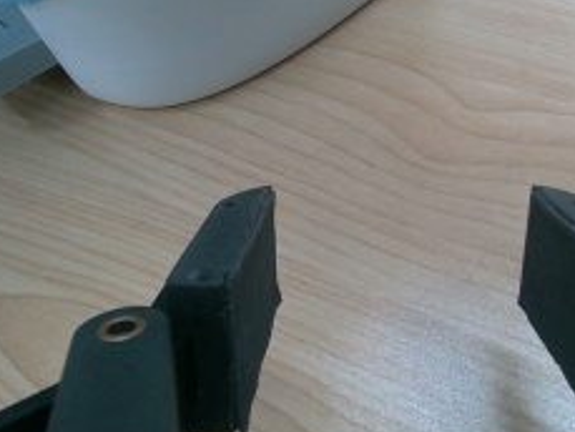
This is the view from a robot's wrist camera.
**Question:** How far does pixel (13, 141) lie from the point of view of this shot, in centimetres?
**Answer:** ~20.5 centimetres

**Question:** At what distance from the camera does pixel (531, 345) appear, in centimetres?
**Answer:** ~12.3 centimetres

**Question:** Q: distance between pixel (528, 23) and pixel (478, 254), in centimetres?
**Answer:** ~10.1 centimetres

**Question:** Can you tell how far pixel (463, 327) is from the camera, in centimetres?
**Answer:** ~12.9 centimetres

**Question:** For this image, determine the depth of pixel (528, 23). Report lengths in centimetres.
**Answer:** ~18.8 centimetres

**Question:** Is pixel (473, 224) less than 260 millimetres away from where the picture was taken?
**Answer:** yes

